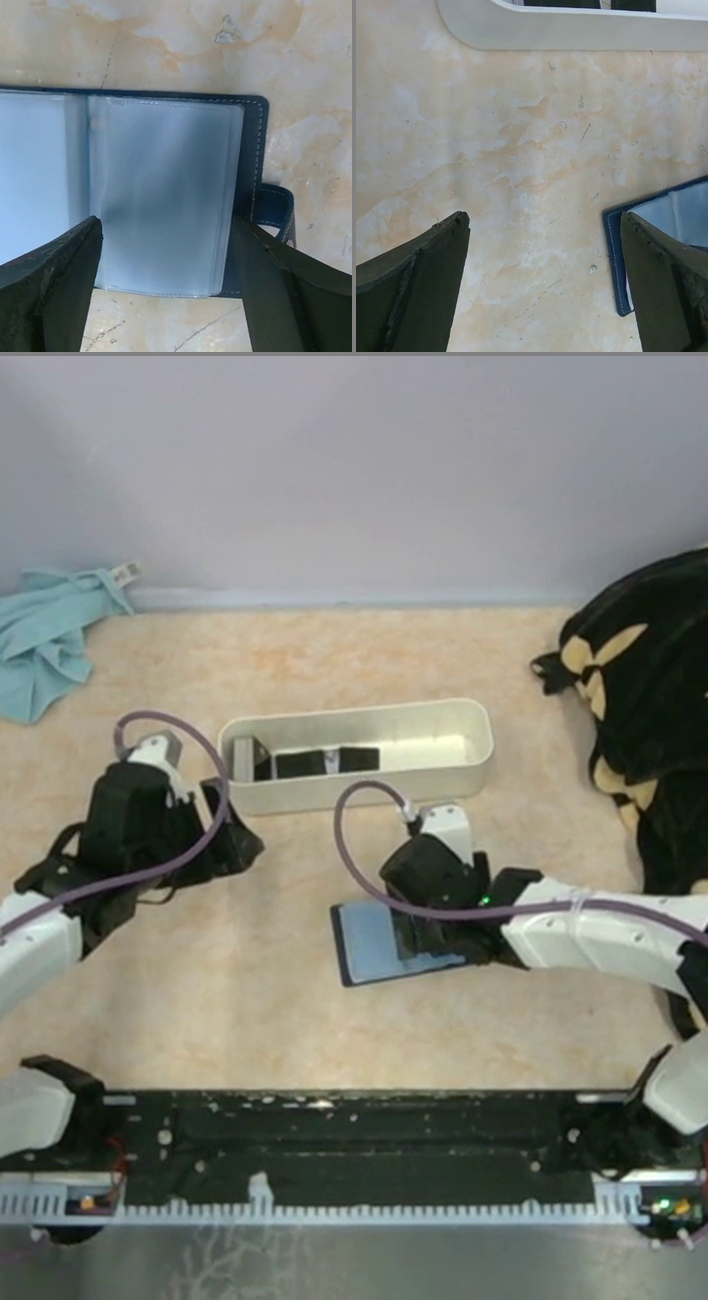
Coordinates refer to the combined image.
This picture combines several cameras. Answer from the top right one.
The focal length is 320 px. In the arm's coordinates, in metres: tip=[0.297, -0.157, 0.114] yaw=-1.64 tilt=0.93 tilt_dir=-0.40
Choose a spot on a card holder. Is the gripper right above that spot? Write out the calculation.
Card holder: at (692, 216)
Spot straight below the gripper: (489, 203)
Error right in the image ≈ 0.205 m
Error up in the image ≈ -0.020 m
Image right, in the arm's axes = (cos(yaw), sin(yaw)) = (cos(-1.64), sin(-1.64)) = (-0.069, -0.998)
Image up, in the arm's axes = (-sin(yaw), cos(yaw)) = (0.998, -0.069)
Move = error right × image right + error up × image up = 0.205 × (-0.069, -0.998) + (-0.020) × (0.998, -0.069) = (-0.034, -0.203) m
Goal = tip + move = (0.297, -0.157) + (-0.034, -0.203) = (0.263, -0.360) m
Length of the move = √((-0.034)² + (-0.203)²) = 0.206 m
Lined up (within 0.02 m)? 0.206 ≥ 0.02, so no
